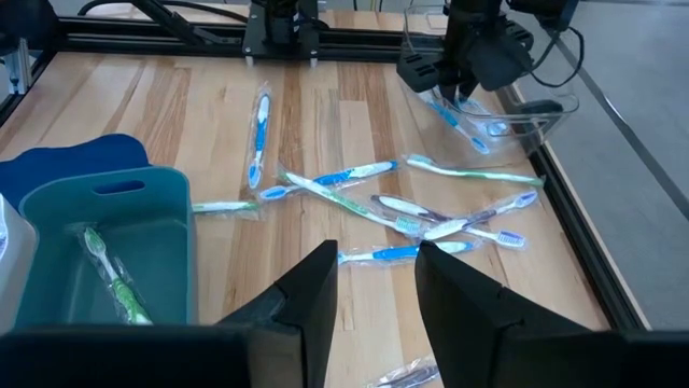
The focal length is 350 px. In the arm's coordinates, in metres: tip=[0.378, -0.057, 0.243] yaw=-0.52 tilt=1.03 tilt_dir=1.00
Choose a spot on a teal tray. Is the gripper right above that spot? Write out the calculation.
Teal tray: at (132, 201)
Going straight down, the gripper lands: below the image
Error right in the image ≈ -0.214 m
Error up in the image ≈ 0.165 m
Image right, in the arm's axes = (cos(yaw), sin(yaw)) = (cos(-0.52), sin(-0.52)) = (0.868, -0.497)
Image up, in the arm's axes = (-sin(yaw), cos(yaw)) = (0.497, 0.868)
Move = error right × image right + error up × image up = -0.214 × (0.868, -0.497) + 0.165 × (0.497, 0.868) = (-0.104, 0.250) m
Target = tip + move = (0.378, -0.057) + (-0.104, 0.250) = (0.274, 0.193) m
Distance to move = √((-0.104)² + 0.250²) = 0.271 m
Lined up (within 0.02 m)? 0.271 ≥ 0.02, so no
